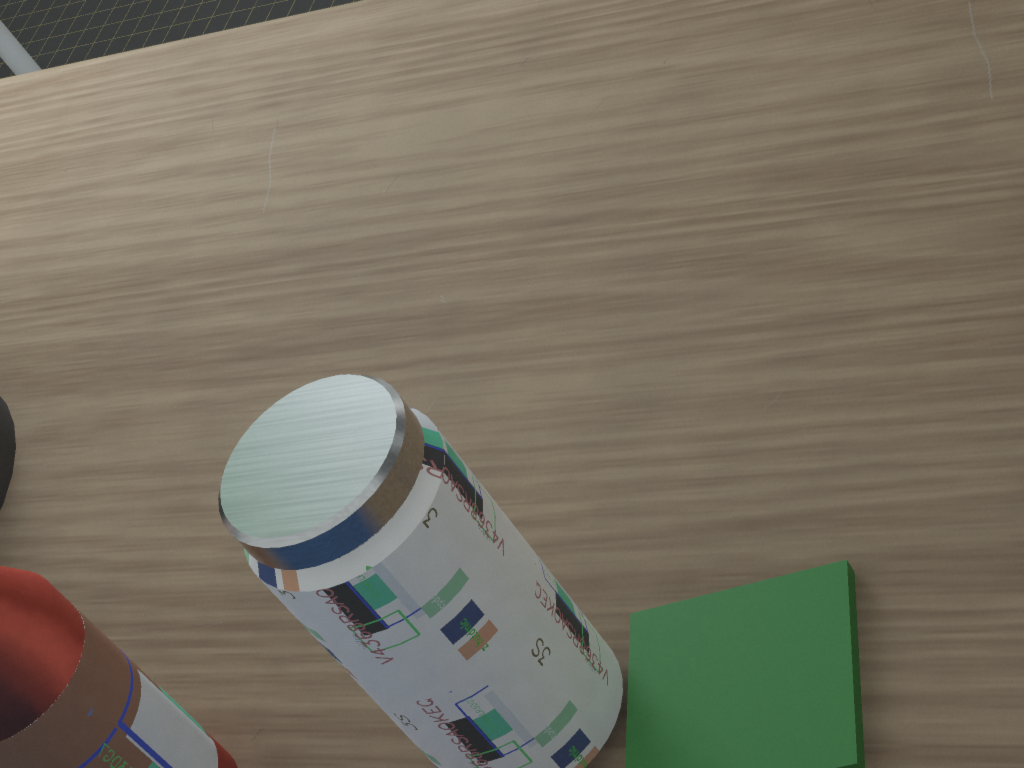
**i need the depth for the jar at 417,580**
The jar at 417,580 appears at a camera distance of 616 millimeters.

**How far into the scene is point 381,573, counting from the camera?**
Point 381,573 has a depth from the camera of 609 millimeters.

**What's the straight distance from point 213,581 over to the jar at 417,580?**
Point 213,581 and the jar at 417,580 are 242 millimeters apart.

